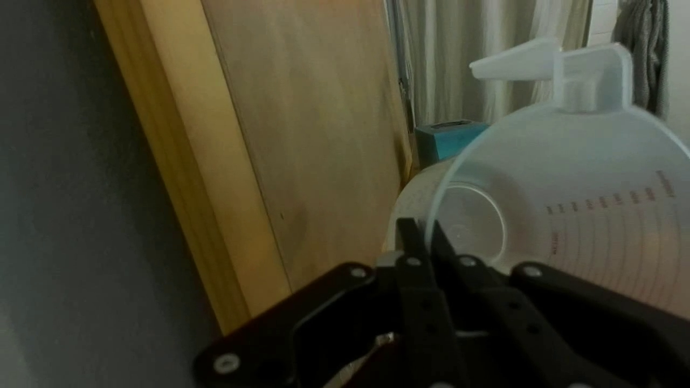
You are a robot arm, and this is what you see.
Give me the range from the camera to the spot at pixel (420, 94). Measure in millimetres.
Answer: 1666 millimetres
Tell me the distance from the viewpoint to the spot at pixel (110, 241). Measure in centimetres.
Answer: 23.9 centimetres
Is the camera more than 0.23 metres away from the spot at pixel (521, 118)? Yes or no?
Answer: no
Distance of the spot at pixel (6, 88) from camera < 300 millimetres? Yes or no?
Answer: yes
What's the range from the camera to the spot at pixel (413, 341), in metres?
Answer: 0.085 metres
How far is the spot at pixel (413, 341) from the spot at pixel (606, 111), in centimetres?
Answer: 14.1 centimetres
